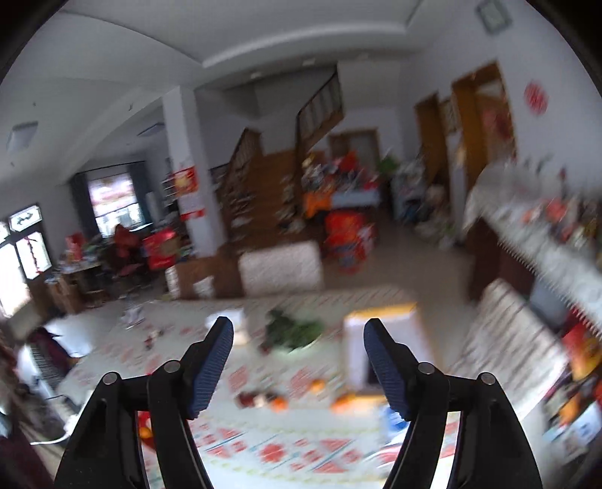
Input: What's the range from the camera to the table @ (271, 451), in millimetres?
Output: Around 368 millimetres.
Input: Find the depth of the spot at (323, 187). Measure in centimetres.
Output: Roughly 298.8 centimetres from the viewpoint.
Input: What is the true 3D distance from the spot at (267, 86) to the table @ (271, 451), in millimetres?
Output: It comes to 5801 millimetres.
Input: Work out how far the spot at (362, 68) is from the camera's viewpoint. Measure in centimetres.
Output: Estimated at 288.1 centimetres.
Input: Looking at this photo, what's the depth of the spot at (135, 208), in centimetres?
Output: Roughly 568.9 centimetres.
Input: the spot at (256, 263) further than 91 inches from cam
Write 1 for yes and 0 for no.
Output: 0
